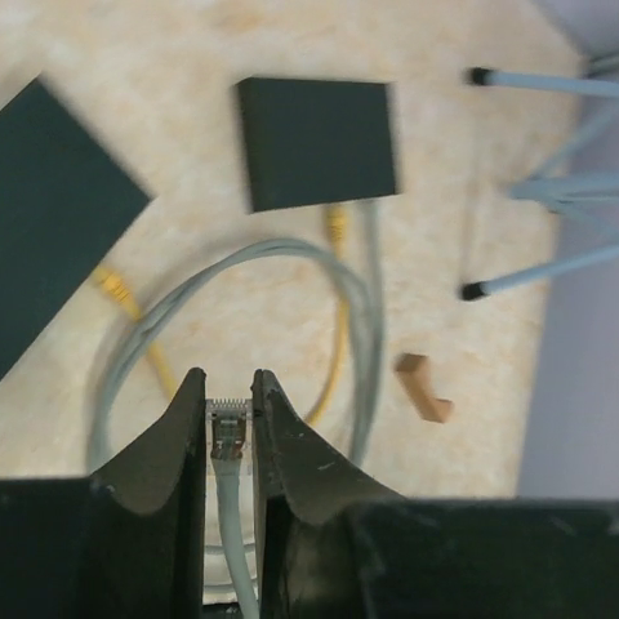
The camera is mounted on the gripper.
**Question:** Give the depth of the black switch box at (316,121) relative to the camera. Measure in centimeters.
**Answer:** 43

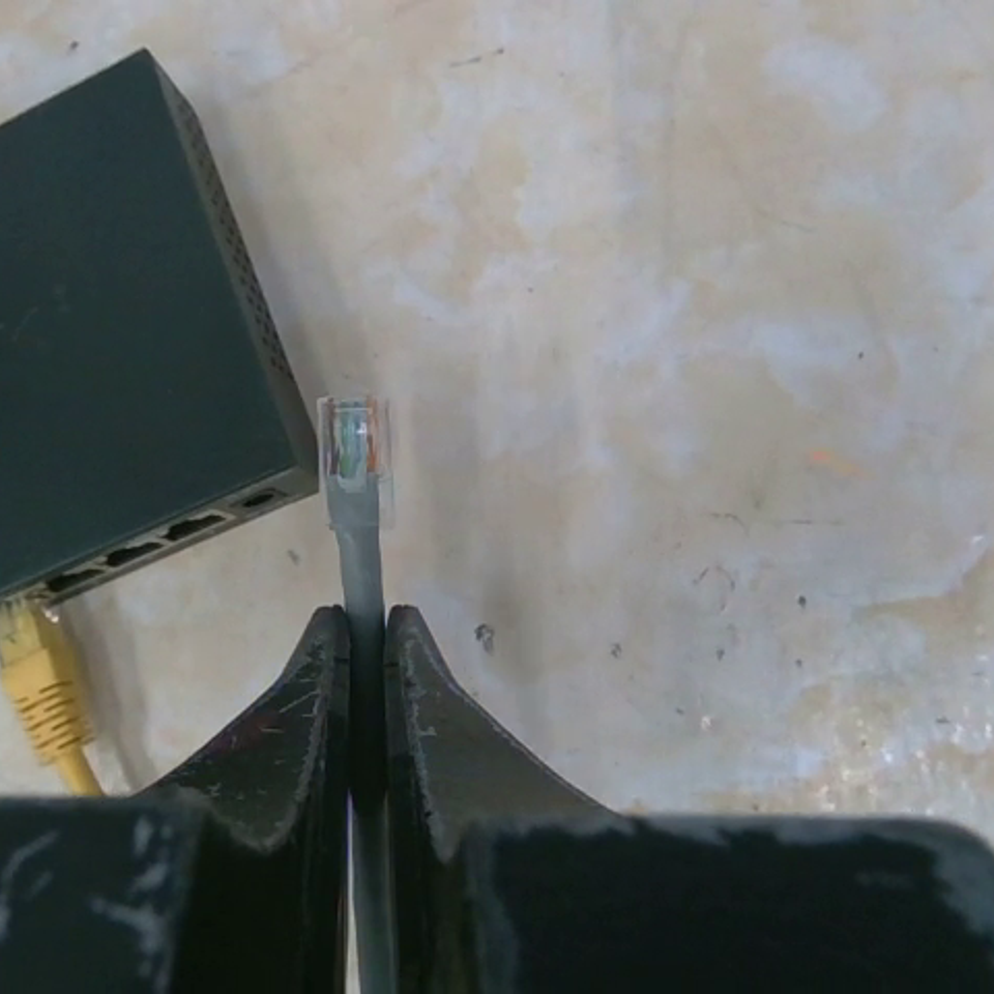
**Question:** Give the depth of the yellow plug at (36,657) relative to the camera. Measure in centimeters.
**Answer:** 18

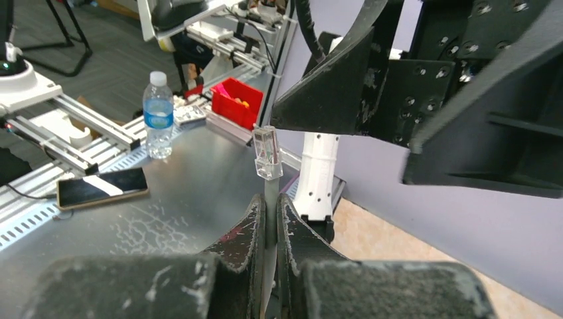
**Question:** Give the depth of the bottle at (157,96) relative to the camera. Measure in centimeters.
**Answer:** 61

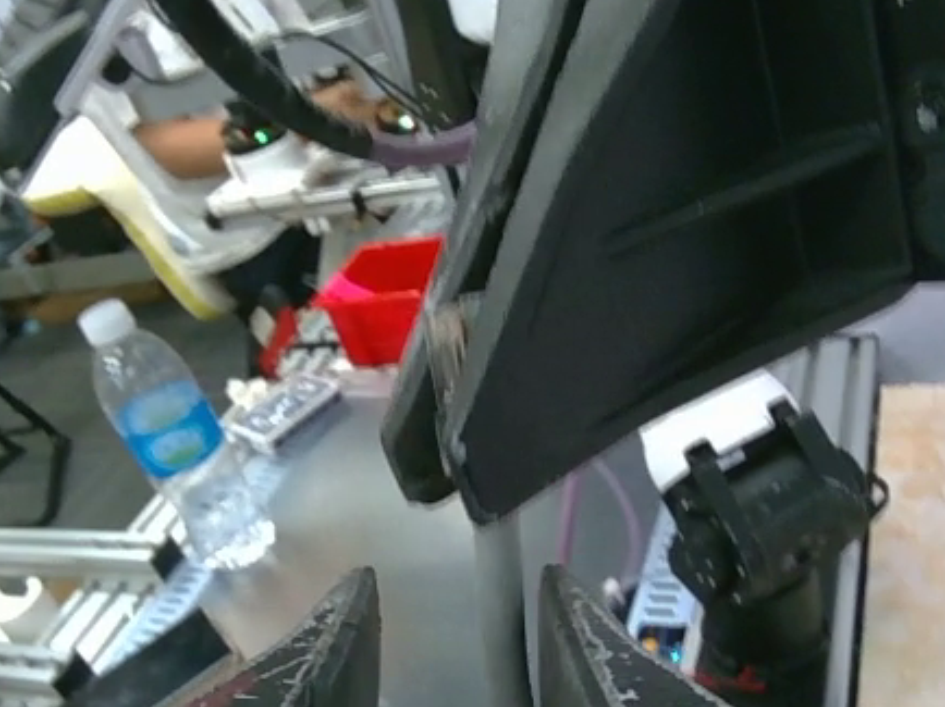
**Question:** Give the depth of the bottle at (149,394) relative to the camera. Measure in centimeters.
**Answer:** 65

